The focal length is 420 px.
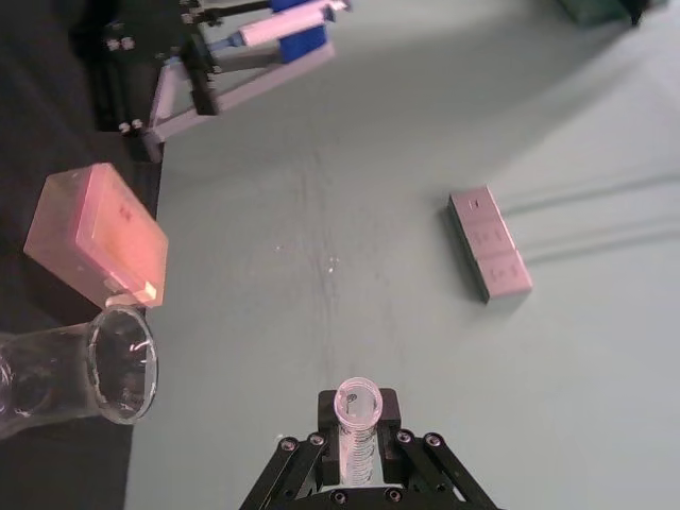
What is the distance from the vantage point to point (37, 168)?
0.35 m

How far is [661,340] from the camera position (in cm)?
73.6

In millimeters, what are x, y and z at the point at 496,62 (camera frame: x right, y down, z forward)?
(440, -540, 1155)

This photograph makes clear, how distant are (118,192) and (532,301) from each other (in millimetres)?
730

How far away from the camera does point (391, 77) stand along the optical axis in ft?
3.84

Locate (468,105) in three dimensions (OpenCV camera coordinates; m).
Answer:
(0.337, -0.391, 1.083)

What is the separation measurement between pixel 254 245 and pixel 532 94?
81.2 centimetres

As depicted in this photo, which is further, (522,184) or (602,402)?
(522,184)

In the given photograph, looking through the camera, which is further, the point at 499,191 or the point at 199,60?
the point at 499,191

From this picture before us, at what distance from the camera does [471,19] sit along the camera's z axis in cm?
126.1

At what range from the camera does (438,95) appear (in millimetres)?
1115

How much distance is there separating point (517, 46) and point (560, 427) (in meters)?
1.02

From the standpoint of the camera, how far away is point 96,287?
0.36 meters

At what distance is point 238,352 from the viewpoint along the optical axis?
815mm

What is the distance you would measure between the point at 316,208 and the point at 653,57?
980 millimetres

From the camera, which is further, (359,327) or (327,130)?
(327,130)

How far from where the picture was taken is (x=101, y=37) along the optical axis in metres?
0.22
